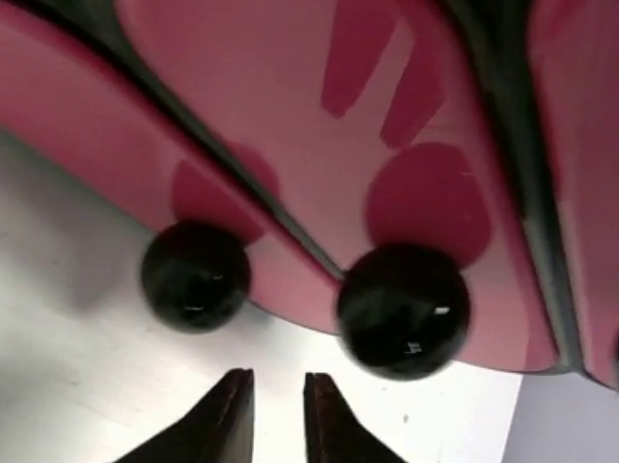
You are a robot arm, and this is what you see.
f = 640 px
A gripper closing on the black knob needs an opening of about 2.8 centimeters.
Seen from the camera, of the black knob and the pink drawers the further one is the black knob.
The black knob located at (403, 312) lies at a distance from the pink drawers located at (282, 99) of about 5.2 centimeters.
